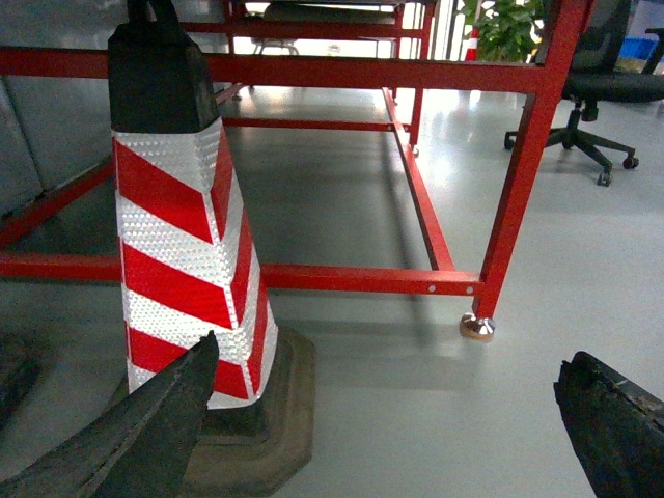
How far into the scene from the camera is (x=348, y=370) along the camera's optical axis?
85.5cm

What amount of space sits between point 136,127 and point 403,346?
0.679 metres

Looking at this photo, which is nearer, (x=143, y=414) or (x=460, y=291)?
(x=143, y=414)

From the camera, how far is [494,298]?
90.3cm

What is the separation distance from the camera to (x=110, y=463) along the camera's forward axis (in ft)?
0.211

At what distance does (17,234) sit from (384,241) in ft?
3.242

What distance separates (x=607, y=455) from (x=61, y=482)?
0.315 feet

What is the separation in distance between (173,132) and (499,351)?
0.780 m

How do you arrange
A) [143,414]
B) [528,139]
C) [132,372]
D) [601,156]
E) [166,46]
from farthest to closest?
[601,156], [528,139], [132,372], [166,46], [143,414]

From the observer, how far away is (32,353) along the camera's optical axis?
842 mm

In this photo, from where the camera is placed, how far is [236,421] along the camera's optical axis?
0.659m

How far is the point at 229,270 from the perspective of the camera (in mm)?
559

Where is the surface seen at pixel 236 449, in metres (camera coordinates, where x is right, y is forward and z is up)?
(-0.167, 0.663, -0.306)

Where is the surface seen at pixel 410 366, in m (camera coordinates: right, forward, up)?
(0.146, 0.873, -0.227)

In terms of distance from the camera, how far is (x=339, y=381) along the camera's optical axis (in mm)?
832

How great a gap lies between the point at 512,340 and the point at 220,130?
76.8 centimetres

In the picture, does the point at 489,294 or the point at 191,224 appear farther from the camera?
the point at 489,294

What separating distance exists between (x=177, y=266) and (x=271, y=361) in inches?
10.49

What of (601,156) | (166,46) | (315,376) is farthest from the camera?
(601,156)

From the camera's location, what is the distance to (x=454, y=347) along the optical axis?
92.5 centimetres

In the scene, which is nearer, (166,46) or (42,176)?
(166,46)

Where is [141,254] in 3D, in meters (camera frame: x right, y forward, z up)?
(-0.254, 0.532, 0.005)

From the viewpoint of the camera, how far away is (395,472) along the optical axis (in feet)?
2.215
